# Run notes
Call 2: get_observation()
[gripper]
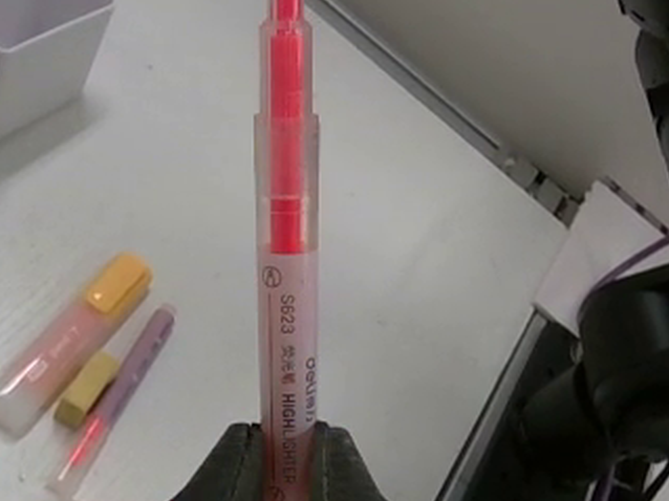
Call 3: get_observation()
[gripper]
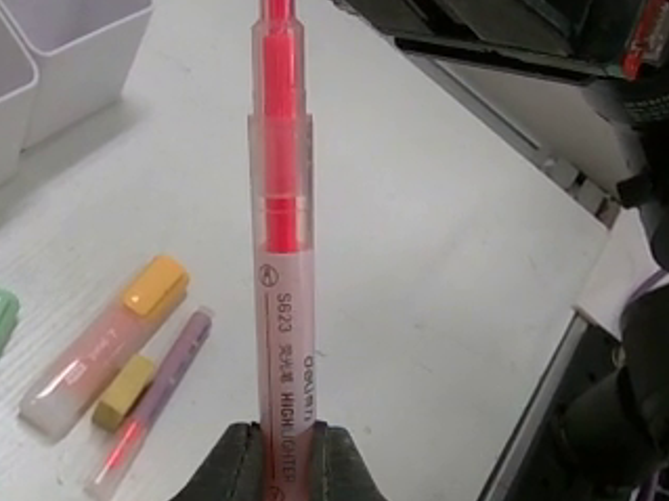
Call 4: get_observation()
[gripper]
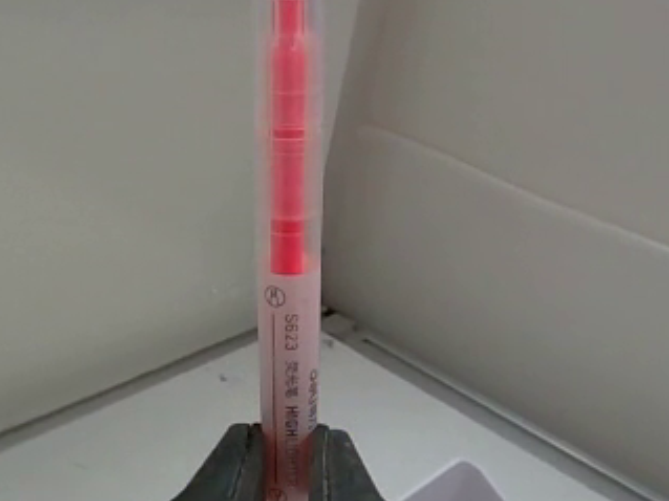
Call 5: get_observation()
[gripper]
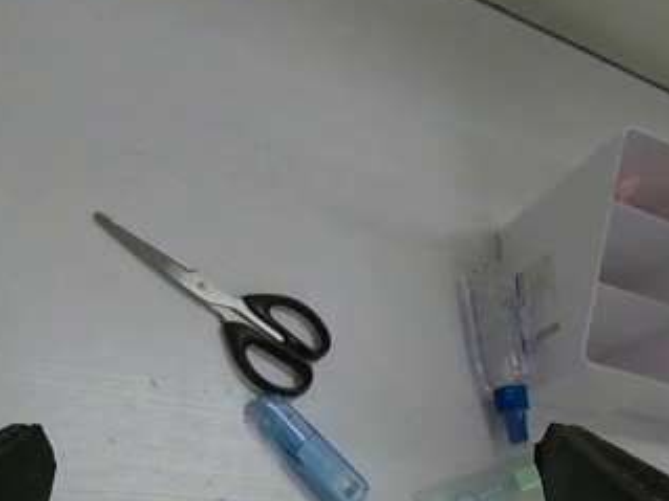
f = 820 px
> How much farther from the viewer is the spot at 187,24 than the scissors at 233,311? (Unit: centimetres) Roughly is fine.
9cm.
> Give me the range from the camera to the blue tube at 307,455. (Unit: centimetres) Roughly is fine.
45cm.
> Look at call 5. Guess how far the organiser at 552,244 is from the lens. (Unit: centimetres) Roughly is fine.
58cm.
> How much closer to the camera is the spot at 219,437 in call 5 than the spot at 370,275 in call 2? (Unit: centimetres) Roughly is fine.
10cm.
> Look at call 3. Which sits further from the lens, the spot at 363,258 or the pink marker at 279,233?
The spot at 363,258.
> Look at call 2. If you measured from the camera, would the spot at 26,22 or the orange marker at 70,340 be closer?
The orange marker at 70,340.
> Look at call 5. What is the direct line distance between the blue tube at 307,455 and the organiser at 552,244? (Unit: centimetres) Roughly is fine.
24cm.
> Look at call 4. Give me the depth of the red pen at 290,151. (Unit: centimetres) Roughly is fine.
12cm.
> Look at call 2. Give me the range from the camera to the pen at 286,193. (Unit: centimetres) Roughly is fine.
13cm.
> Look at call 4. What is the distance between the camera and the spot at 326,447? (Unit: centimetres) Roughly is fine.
12cm.
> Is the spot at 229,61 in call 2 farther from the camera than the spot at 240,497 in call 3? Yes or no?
Yes.
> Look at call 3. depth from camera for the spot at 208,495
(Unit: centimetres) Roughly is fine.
10cm.
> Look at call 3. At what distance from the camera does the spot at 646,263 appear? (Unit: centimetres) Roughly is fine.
65cm.
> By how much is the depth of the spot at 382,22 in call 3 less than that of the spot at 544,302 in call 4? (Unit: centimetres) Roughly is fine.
41cm.
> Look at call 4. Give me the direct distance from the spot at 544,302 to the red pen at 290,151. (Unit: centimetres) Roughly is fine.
50cm.
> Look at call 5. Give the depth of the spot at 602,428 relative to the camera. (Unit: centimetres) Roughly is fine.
60cm.
